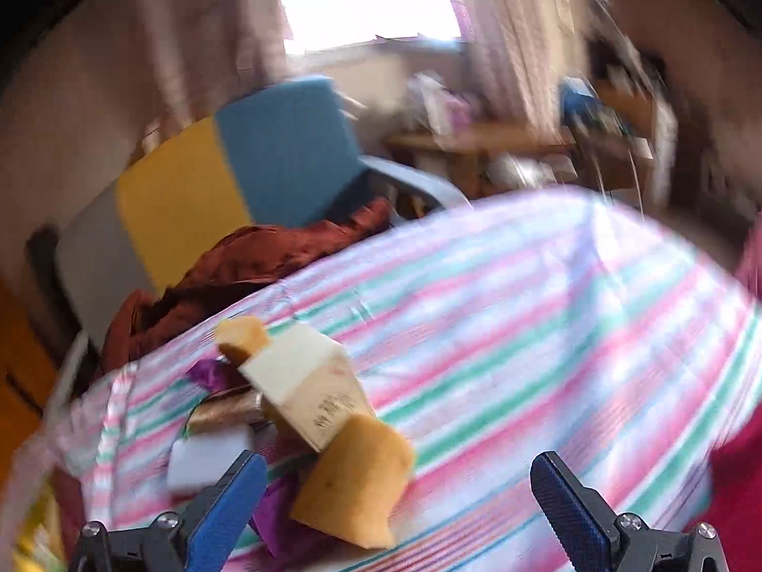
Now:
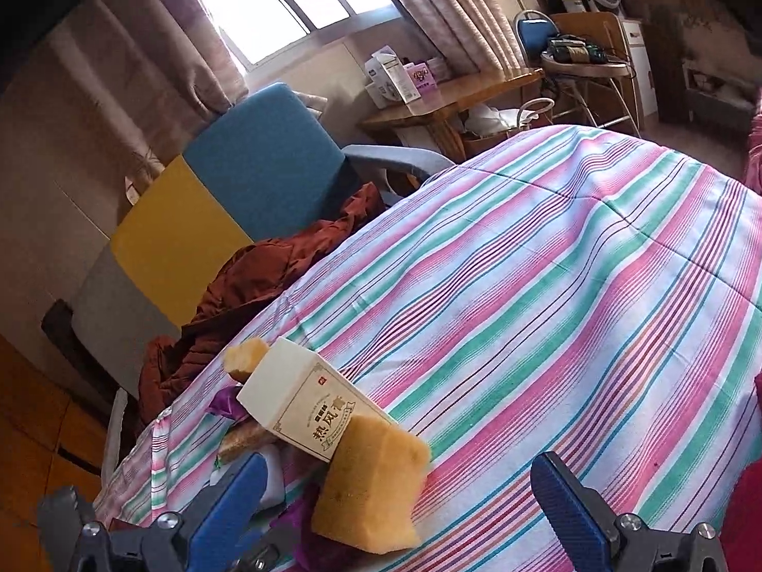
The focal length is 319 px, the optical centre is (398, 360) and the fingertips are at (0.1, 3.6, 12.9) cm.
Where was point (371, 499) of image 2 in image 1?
[364, 493]
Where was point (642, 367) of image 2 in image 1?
[613, 423]
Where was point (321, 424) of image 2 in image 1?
[324, 414]
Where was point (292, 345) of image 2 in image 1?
[316, 334]
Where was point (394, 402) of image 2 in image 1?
[384, 410]
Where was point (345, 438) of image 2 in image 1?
[342, 433]
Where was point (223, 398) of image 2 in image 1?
[205, 368]
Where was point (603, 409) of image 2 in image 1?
[576, 452]
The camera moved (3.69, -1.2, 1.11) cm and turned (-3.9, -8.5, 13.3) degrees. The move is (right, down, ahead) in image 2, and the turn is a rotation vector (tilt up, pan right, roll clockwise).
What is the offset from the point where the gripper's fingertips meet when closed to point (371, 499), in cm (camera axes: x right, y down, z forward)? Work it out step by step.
In image 1: (364, 493)
Lens distortion: small
Corrected for the turn = (364, 493) rotated by (3.9, 8.5, -13.3) degrees = (440, 467)
Shift in x = 440 − 371 = 69 px
Pixels from centre = 440 − 398 = 42 px
Depth = (focal length × move right − pixels from centre × move ahead) / shift = (319 × 3.69 − 42 × 1.11) / 69 = (1177.11 − 46.62) / 69 = 1130.49 / 69 = 16.4 cm
Right of the camera ≈ -1.5 cm
Down from the camera ≈ 7.6 cm
Offset = (right, down, depth) − fingertips = (-1.5, 7.6, 16.4) − (0.1, 3.6, 12.9) = (-1.6, 4.0, 3.5) cm
If I closed now, would that point be between the fingertips? no
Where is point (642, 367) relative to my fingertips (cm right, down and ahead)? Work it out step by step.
In image 1: (613, 423)
Lens distortion: noticeable, but triangulation still works here
Corrected for the turn = (613, 423) rotated by (3.9, 8.5, -13.3) degrees = (696, 344)
Shift in x = 696 − 642 = 54 px
Pixels from centre = 696 − 398 = 298 px
Depth = (focal length × move right − pixels from centre × move ahead) / shift = (319 × 3.69 − 298 × 1.11) / 54 = (1177.11 − 330.78) / 54 = 846.33 / 54 = 15.7 cm
Right of the camera ≈ 15.4 cm
Down from the camera ≈ 0.4 cm
Offset = (right, down, depth) − fingertips = (15.4, 0.4, 15.7) − (0.1, 3.6, 12.9) = (15.3, -3.2, 2.8) cm
If I closed now, would that point be between the fingertips? no
